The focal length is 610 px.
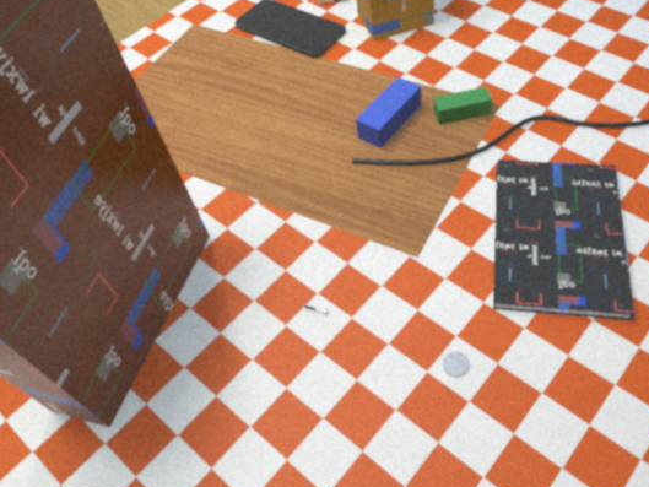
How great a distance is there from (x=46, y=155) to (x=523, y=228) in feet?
1.299

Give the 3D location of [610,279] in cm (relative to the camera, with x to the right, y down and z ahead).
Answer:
(25.0, 3.1, 51.3)

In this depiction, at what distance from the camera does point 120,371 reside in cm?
51.1

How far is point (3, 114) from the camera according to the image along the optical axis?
0.357 m

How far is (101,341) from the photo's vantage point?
47.9 centimetres

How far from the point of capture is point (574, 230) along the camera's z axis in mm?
547

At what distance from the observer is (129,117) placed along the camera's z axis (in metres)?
0.462

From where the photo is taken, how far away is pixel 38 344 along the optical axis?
41.6 centimetres

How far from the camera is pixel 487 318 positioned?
0.519 metres

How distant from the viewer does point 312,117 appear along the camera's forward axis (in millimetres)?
698

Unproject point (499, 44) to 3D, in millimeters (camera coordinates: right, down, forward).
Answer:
(216, -244, 732)
